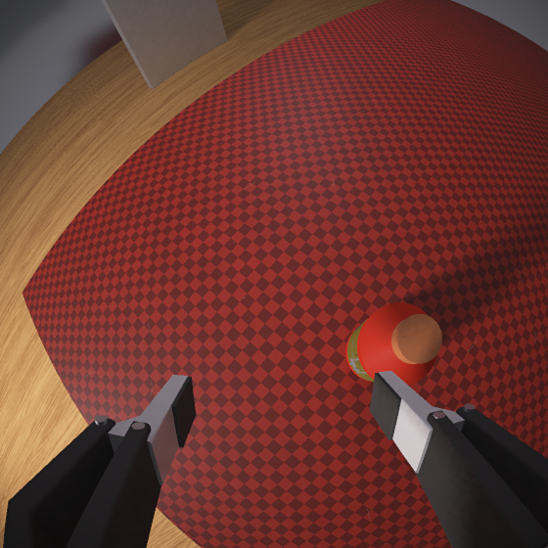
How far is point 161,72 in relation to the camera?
1.757 m

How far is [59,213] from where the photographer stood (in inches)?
59.43

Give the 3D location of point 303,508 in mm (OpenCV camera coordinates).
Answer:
(32, 249, 223)

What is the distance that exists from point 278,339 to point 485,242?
289 millimetres

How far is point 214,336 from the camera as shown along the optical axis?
0.981 feet

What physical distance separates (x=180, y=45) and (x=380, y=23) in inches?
78.45

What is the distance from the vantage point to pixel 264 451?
25.1 cm

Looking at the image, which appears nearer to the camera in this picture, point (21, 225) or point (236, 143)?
point (236, 143)

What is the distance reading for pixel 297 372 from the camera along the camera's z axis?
27.5cm

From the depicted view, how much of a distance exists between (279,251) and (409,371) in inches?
7.88

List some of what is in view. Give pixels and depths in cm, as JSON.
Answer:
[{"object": "bottle", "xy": [389, 345], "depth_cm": 16.5}]

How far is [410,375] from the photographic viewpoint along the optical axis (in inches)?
6.56

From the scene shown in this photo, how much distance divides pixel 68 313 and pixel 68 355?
0.063 m

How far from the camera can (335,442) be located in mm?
245

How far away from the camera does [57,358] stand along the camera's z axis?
1.040 ft

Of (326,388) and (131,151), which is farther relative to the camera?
(131,151)

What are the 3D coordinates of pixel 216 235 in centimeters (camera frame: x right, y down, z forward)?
(-7.1, -4.8, 33.9)

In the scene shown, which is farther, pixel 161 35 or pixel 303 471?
pixel 161 35
